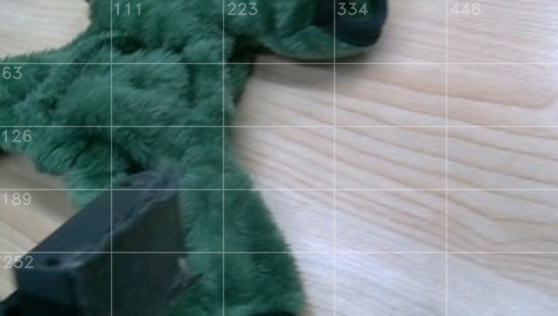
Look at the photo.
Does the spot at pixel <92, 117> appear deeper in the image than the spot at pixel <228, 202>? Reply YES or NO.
YES

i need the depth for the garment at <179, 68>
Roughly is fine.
0.20 metres

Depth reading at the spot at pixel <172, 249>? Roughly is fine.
0.09 metres

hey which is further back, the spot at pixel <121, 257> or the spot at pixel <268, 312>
The spot at pixel <268, 312>

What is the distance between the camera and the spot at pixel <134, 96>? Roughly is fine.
0.18 metres

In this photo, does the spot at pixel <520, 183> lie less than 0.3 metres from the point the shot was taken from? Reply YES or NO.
YES

